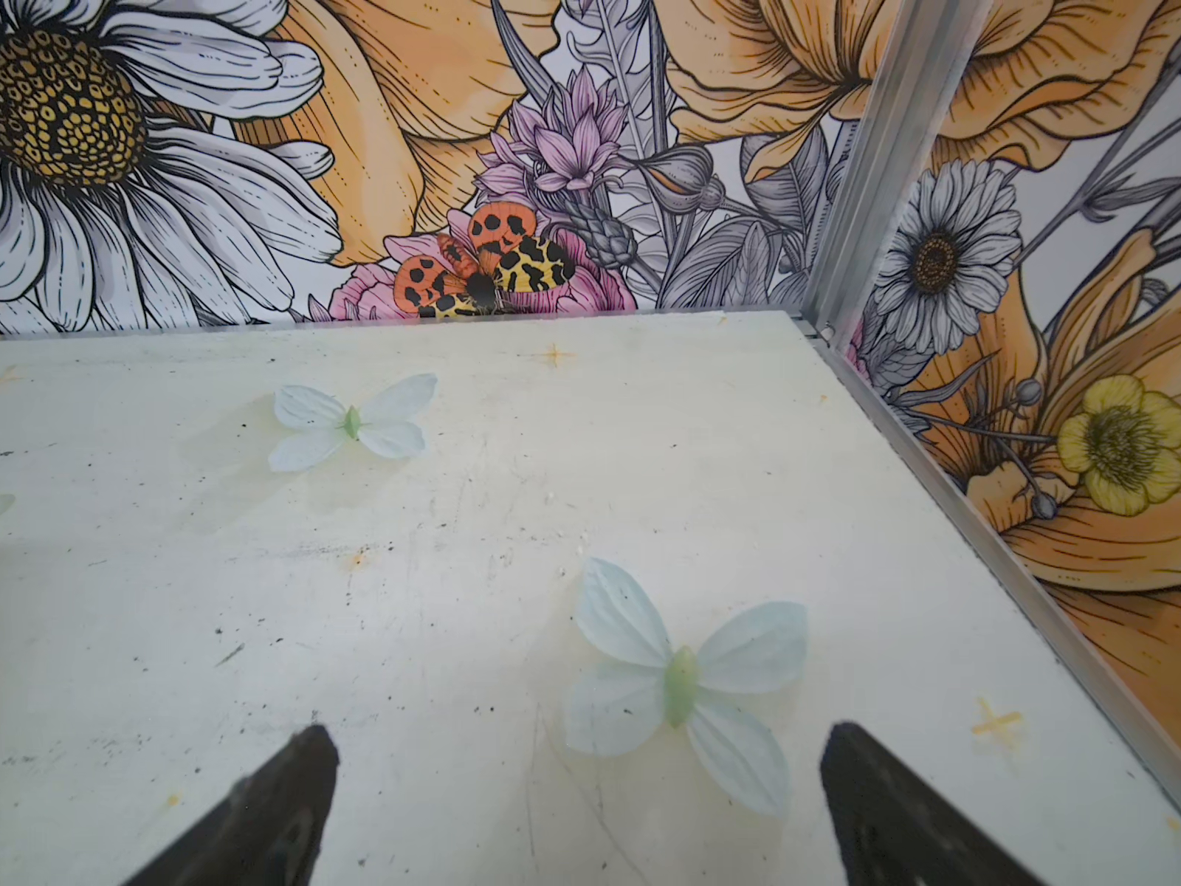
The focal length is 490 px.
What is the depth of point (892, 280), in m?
0.399
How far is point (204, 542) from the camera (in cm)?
24.9
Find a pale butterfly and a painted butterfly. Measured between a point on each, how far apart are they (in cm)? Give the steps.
Pale butterfly: at (646, 690), depth ≈ 20.3 cm
Painted butterfly: at (517, 263), depth ≈ 41.9 cm
Offset across the image ≈ 25.9 cm
Depth offset = 41.9 - 20.3 = 21.6 cm
Total distance = √(offset across the image² + depth offset²) = √(25.9² + 21.6²) = 33.7 cm
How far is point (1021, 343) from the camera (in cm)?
29.9
